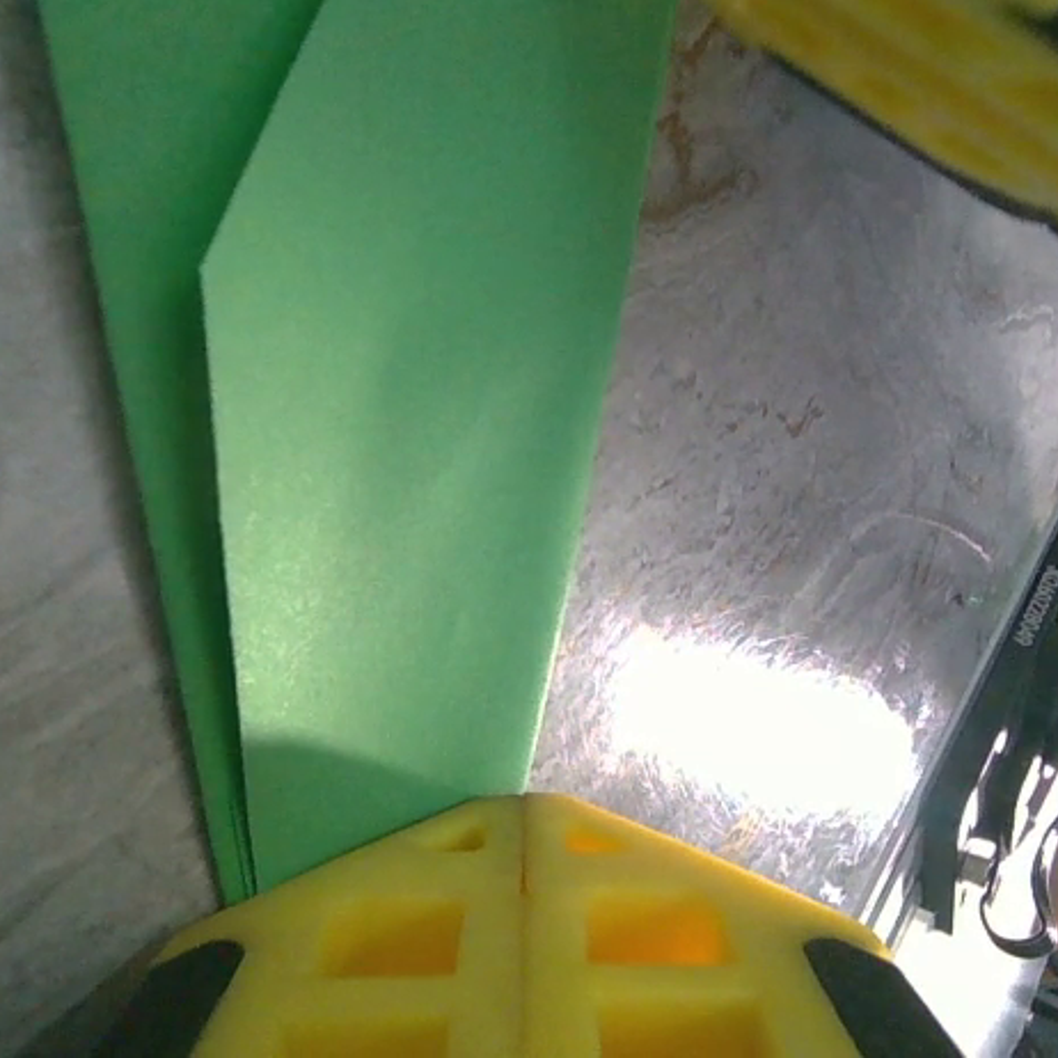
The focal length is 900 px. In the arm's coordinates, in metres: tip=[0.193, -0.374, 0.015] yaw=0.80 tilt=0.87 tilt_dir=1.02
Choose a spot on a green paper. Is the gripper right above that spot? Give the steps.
Green paper: at (417, 262)
Where the gripper would land: (487, 832)
Gap right in the picture ≈ -0.013 m
Gap up in the picture ≈ 0.057 m
Picture right, in the arm's axes = (cos(yaw), sin(yaw)) = (cos(0.80), sin(0.80)) = (0.697, 0.717)
Picture up, in the arm's axes = (-sin(yaw), cos(yaw)) = (-0.717, 0.697)
Move = gap right * picture right + gap up * picture up = -0.013 * (0.697, 0.717) + 0.057 * (-0.717, 0.697) = (-0.050, 0.030) m
Goal = tip + move = (0.193, -0.374) + (-0.050, 0.030) = (0.143, -0.344) m
Length of the move = sqrt((-0.050)^2 + 0.030^2) = 0.058 m
Lined up (within 0.02 m)? 0.058 >= 0.02, so no
